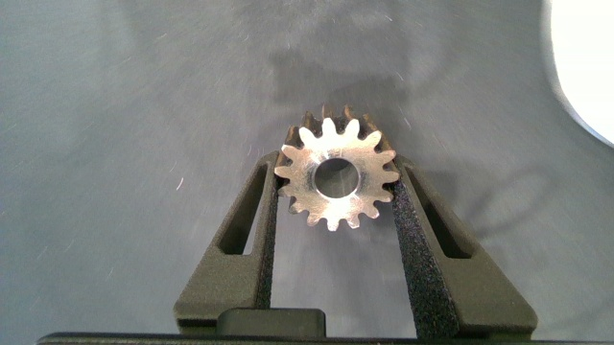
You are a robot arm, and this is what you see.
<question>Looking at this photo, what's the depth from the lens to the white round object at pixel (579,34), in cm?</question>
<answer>12.8 cm.</answer>
